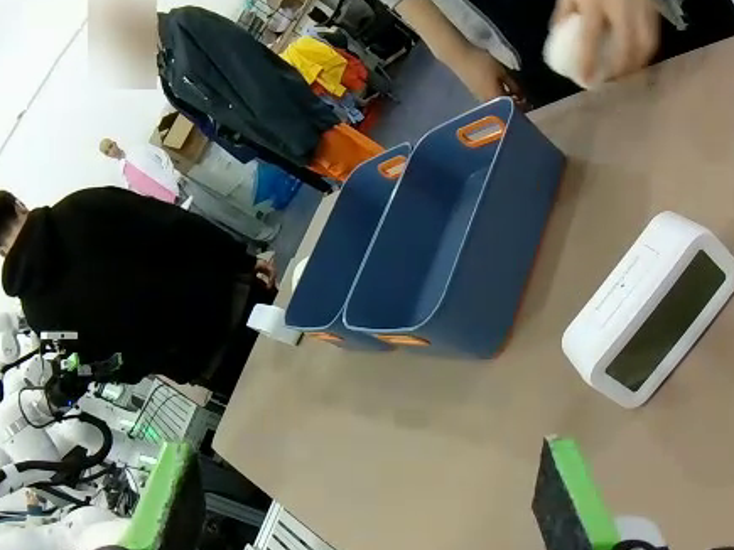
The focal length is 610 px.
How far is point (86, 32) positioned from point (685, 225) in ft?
17.616

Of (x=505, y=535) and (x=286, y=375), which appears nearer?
(x=505, y=535)

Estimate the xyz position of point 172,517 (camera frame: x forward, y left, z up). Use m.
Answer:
(0.111, 0.038, -0.048)

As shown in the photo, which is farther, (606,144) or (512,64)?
(512,64)

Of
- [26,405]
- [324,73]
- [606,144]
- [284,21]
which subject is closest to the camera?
[606,144]

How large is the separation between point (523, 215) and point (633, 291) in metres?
0.229

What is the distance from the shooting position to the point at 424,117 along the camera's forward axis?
358.5 centimetres

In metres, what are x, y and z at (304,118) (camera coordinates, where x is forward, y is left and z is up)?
(2.310, 0.239, 0.602)

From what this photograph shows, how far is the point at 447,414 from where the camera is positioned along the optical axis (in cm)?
62.0

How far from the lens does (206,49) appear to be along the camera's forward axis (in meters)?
2.117

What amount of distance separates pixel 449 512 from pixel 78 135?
16.191 ft

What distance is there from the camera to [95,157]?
4693mm

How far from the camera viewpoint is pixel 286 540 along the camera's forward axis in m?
1.062

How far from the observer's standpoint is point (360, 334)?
72.7cm

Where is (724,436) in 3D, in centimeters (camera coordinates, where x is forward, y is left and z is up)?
(34.9, -23.7, -10.5)

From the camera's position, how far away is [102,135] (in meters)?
4.722

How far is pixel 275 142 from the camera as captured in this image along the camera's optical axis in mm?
2333

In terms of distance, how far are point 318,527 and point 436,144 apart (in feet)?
1.659

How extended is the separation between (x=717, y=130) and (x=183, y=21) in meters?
2.032

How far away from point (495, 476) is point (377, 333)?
19.7 cm

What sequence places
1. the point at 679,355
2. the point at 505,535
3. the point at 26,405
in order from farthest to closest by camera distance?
1. the point at 26,405
2. the point at 505,535
3. the point at 679,355

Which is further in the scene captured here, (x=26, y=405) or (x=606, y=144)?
(x=26, y=405)

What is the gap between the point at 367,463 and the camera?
2.312 ft
